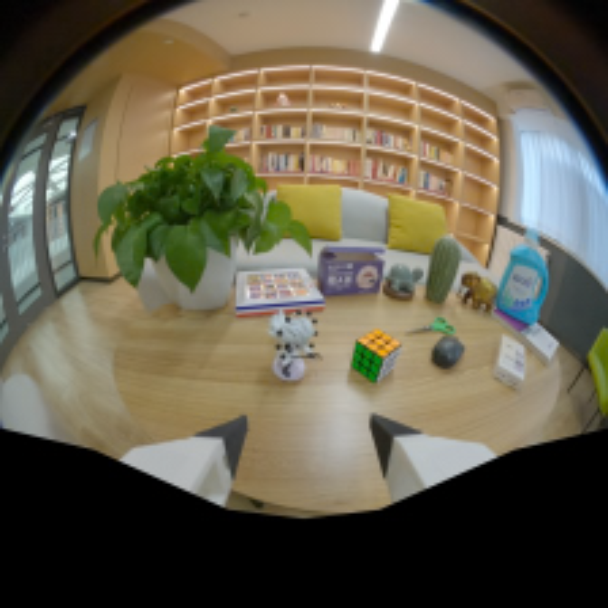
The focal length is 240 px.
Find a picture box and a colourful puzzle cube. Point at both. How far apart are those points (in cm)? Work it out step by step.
Picture box: pixel (278, 289), depth ≈ 54.4 cm
Colourful puzzle cube: pixel (375, 356), depth ≈ 32.1 cm
Gap in the image plane ≈ 19.6 cm
Depth gap = 54.4 − 32.1 = 22.3 cm
Distance = √(gap in the image plane² + depth gap²) = √(19.6² + 22.3²) = 29.7 cm
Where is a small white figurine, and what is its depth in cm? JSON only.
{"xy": [291, 343], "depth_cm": 31.8}
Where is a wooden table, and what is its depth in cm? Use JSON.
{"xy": [164, 394], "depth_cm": 28.7}
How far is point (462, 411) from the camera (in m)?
0.273
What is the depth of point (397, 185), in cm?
214.2
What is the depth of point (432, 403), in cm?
29.5
